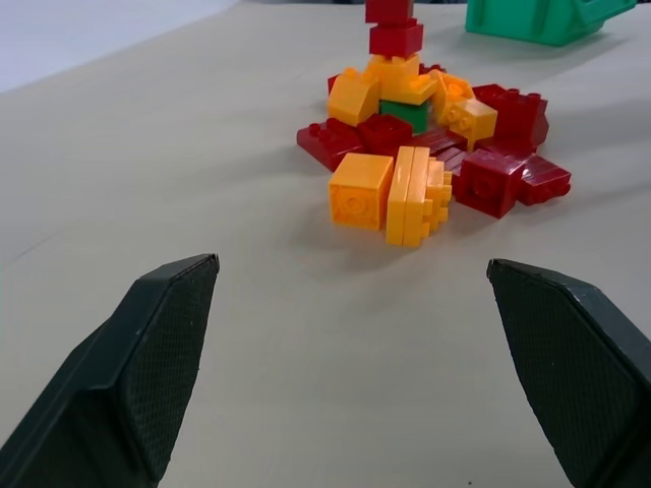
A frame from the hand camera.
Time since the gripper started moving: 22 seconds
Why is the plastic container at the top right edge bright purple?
It isn't purple; it's green.
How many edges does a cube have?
A cube has twelve edges.
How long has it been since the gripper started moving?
22 seconds
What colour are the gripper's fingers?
Black
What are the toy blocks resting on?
The toy blocks are resting on a pale table.
Camera distance of the green block at 408,112 (inches)? Reply in plain English.
Estimated at 11.6 inches.
